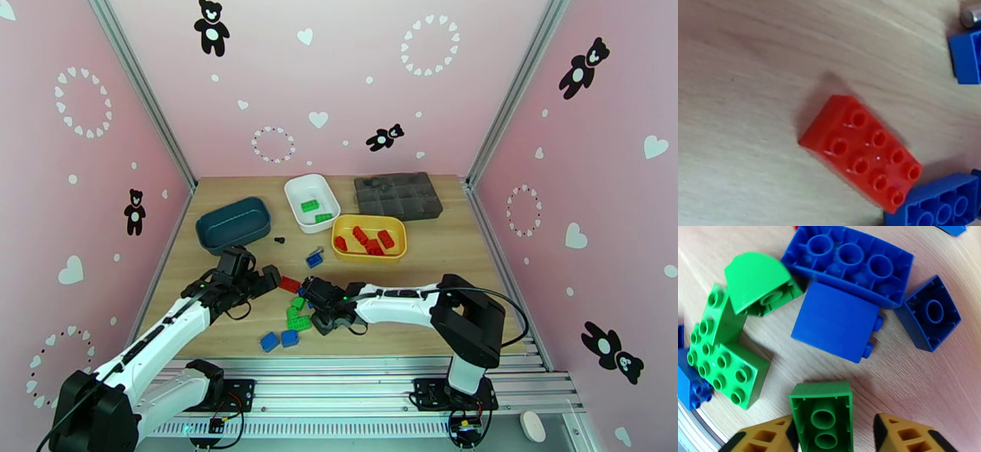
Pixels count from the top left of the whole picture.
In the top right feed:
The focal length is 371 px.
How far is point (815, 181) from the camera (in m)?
0.184
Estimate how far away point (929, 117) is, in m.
0.214
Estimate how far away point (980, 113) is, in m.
0.235
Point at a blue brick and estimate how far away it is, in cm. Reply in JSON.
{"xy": [932, 210], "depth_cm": 19.1}
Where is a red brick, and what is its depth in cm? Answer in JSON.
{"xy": [860, 154], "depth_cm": 17.1}
